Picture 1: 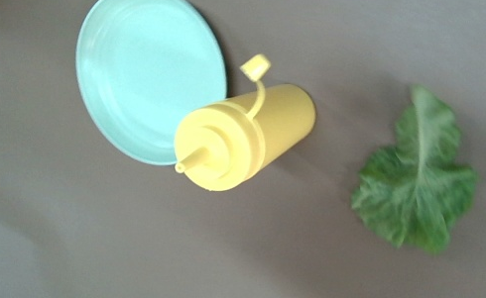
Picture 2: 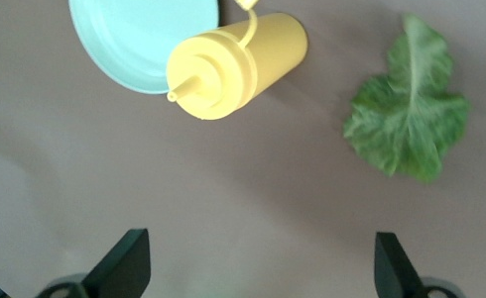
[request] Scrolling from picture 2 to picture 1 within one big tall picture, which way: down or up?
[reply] up
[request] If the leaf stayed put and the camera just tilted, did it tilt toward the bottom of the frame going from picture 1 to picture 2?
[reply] yes
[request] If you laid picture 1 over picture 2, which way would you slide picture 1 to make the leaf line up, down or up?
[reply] up
